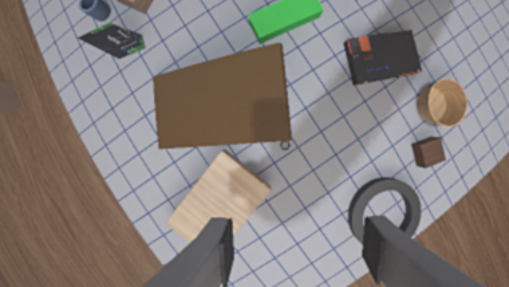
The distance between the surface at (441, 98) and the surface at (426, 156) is 0.10 metres.
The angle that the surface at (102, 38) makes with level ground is 90°.
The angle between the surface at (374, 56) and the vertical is 90°.
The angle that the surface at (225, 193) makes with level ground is 0°.
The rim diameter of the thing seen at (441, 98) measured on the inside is 0.06 metres.
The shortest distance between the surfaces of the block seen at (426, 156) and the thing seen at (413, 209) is 0.03 metres.
